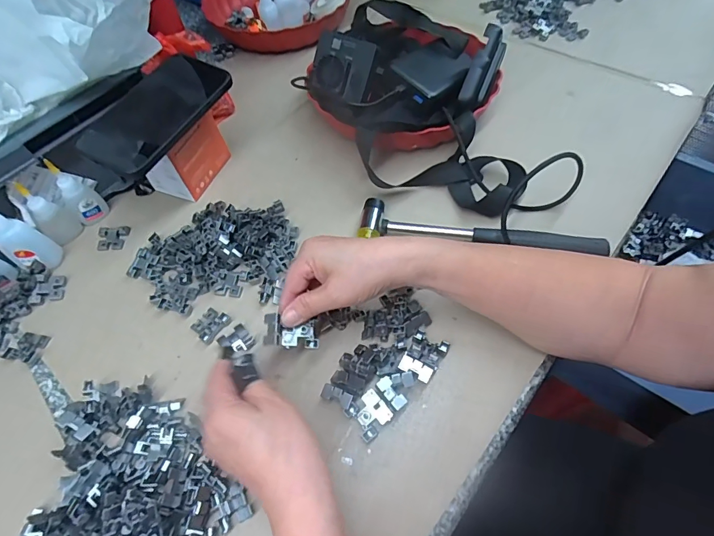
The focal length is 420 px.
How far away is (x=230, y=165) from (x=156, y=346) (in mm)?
251

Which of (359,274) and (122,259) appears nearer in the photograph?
(359,274)

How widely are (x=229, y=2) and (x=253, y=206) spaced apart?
0.492m

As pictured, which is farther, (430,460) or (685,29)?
(685,29)

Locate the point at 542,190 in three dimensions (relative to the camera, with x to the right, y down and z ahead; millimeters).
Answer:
(202, -84, 449)

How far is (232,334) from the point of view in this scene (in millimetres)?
401

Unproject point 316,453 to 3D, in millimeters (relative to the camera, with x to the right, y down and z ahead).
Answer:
(-26, 122, 274)

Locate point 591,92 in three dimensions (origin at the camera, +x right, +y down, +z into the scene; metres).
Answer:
(0.324, -0.242, 0.569)

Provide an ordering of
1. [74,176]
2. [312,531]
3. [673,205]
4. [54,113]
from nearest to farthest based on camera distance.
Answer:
1. [312,531]
2. [54,113]
3. [74,176]
4. [673,205]

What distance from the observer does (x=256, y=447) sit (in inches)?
10.35

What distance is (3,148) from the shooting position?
1.305 ft

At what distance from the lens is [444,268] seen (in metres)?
0.334

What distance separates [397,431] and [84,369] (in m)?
0.301

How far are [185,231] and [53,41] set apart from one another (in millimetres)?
203

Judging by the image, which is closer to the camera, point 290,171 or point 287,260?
point 287,260

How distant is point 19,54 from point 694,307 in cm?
58.5

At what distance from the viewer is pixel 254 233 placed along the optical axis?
0.446 m

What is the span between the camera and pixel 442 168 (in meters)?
0.481

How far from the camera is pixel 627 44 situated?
611 millimetres

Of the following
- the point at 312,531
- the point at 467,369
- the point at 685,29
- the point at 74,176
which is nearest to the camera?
the point at 312,531

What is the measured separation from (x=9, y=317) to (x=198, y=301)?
197mm

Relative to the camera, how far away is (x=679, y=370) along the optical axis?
0.298 metres

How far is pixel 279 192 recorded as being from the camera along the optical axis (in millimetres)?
498
